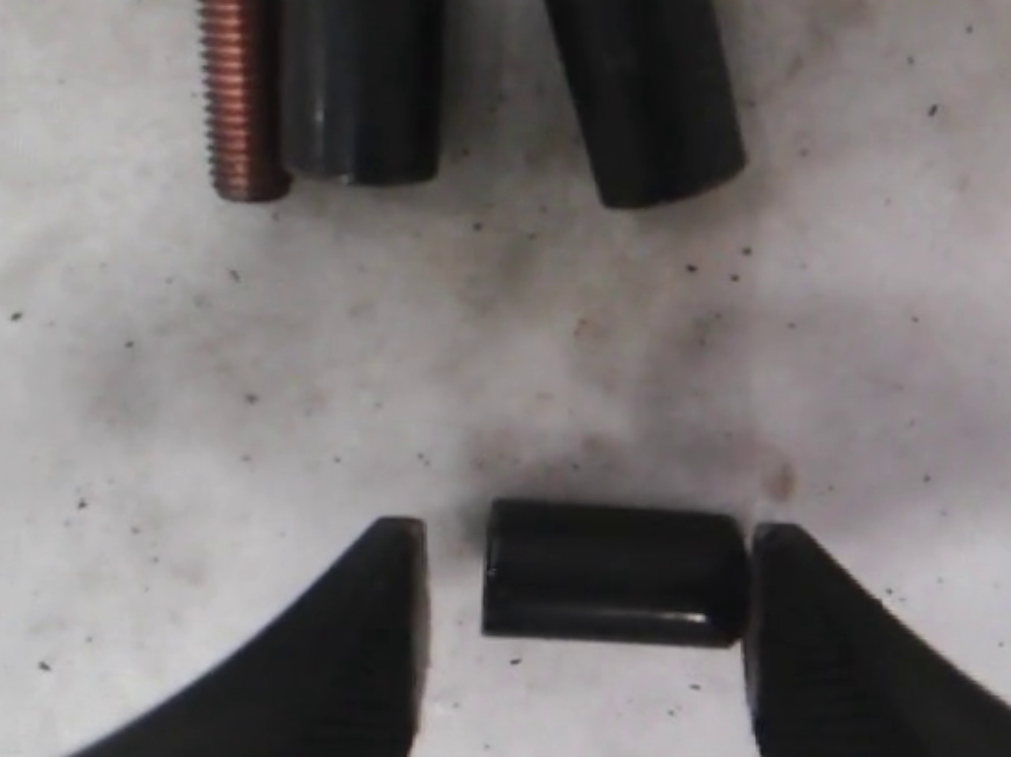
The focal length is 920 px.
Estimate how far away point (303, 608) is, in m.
0.09
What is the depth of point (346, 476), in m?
0.13
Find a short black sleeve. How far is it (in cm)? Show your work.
Pixel: (616, 571)
Opposite edges: (486, 566), (751, 581)
Size in pixels = √((751 - 486)² + (581 - 566)²) = 265 px
Real size ≈ 3.5 cm
Depth = focal length × real size / size in pixels = 920 × 3.5 / 265 = 12.2 cm
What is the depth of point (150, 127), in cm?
11.0
